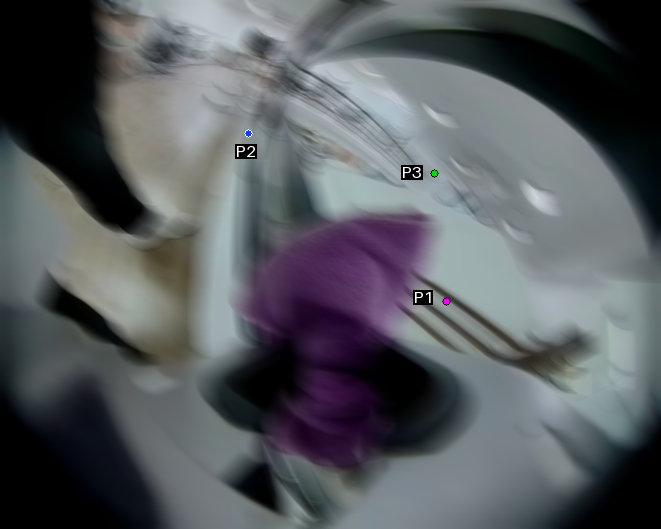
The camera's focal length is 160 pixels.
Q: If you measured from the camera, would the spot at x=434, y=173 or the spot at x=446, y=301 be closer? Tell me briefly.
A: That's the spot at x=446, y=301.
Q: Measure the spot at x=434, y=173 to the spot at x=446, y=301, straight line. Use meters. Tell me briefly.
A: About 7.79 metres, straight-line.
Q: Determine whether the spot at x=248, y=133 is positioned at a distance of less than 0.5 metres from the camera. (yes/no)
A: No.
